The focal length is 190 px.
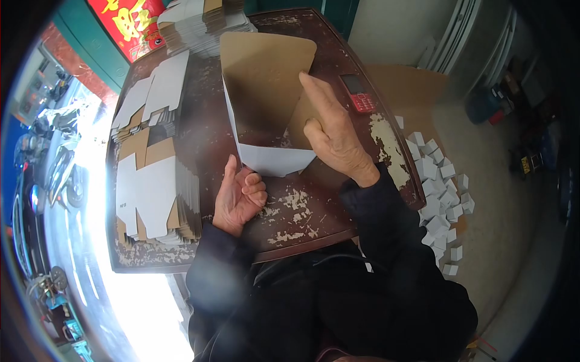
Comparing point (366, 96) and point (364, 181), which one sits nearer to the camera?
point (364, 181)

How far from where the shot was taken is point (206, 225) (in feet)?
0.991

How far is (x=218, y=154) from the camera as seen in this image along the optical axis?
40.2cm

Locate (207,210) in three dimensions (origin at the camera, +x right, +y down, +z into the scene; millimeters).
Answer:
(-170, 64, 377)

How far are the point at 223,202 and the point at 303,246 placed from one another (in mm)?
172

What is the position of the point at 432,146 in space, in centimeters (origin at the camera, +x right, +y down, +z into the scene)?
(109.9, -25.8, 106.2)

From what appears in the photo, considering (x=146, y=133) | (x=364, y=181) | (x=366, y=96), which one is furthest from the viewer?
(x=366, y=96)

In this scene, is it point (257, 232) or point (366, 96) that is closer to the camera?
point (257, 232)

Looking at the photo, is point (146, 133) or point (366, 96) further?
point (366, 96)

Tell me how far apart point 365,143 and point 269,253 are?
1.066ft

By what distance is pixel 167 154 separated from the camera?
1.008 ft

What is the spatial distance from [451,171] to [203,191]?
1.521 meters

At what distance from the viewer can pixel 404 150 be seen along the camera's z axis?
389mm

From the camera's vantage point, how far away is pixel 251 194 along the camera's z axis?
30.0cm

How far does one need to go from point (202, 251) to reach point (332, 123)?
29.0cm

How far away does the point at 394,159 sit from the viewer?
1.301 ft

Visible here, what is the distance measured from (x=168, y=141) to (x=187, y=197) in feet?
0.399

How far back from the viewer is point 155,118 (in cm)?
33.8

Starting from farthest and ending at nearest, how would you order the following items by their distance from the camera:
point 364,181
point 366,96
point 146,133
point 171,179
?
1. point 366,96
2. point 146,133
3. point 171,179
4. point 364,181

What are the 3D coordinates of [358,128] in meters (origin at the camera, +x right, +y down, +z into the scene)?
(0.176, -0.125, 0.416)

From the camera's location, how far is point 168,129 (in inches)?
15.09

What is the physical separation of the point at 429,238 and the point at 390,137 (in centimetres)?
77.2

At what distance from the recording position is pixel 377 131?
0.413 m
